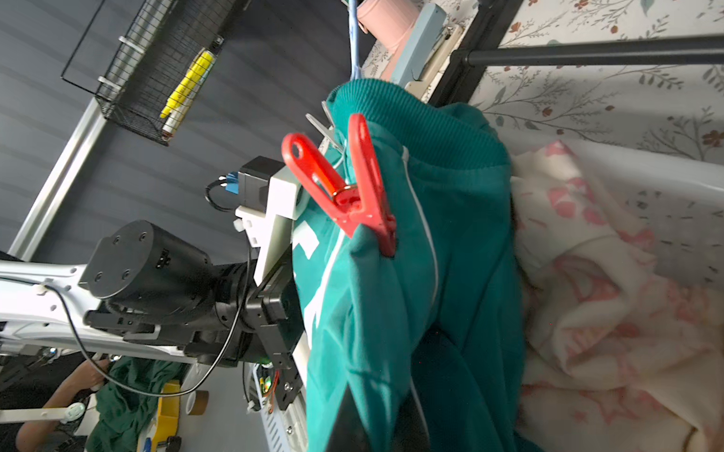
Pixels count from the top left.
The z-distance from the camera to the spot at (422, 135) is 0.14m.
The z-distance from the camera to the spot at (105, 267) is 0.25m.
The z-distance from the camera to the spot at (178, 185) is 0.69m.
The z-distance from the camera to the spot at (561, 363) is 0.16m.
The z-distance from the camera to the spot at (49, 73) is 0.54m.
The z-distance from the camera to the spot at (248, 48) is 0.65m.
